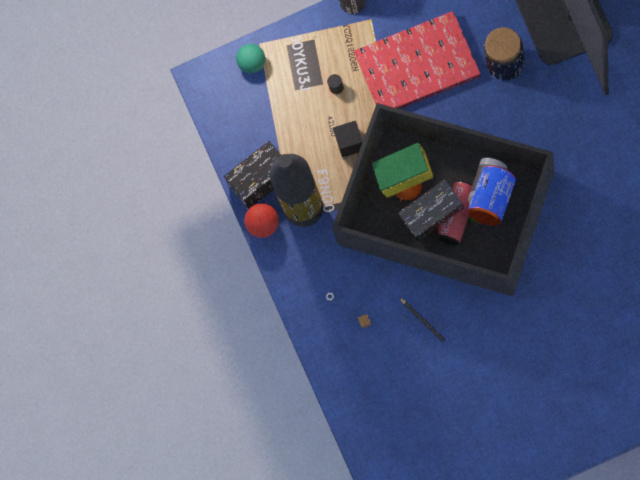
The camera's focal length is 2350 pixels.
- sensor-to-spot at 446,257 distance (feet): 16.3
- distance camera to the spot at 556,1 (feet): 17.2
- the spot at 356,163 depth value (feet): 16.6
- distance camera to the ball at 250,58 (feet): 17.2
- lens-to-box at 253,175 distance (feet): 16.9
